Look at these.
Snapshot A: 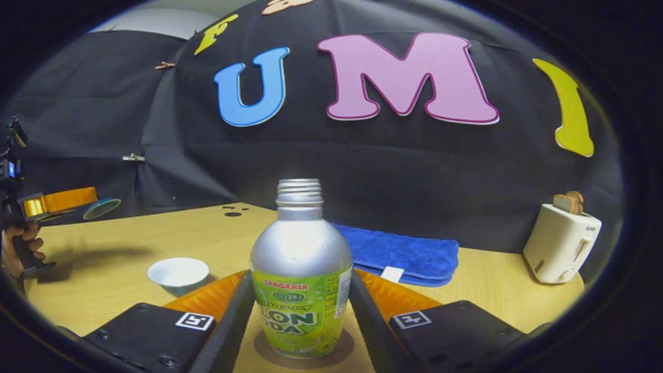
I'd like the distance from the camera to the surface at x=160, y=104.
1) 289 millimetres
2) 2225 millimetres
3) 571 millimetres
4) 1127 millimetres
3

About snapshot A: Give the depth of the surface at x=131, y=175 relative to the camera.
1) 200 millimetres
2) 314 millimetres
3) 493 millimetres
3

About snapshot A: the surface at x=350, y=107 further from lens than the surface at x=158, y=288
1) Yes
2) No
1

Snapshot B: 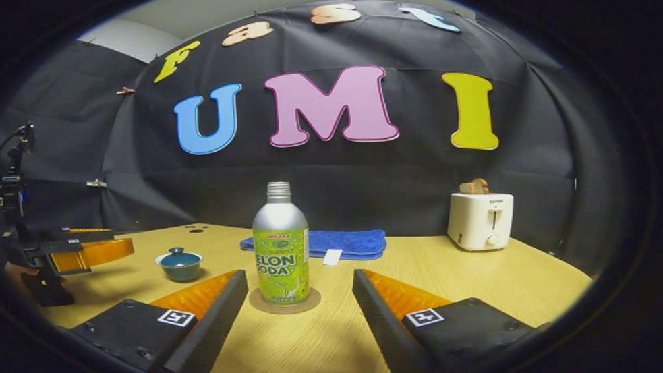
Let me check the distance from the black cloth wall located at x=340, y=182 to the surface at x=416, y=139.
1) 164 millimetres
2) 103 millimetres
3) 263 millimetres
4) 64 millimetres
3

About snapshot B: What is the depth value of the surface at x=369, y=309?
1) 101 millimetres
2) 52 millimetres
1

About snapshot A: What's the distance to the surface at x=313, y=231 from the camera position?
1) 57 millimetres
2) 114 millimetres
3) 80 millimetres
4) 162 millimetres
2

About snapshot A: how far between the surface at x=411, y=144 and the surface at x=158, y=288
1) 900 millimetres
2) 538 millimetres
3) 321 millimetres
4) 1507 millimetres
2

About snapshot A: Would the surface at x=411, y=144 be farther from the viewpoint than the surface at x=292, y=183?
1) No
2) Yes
2

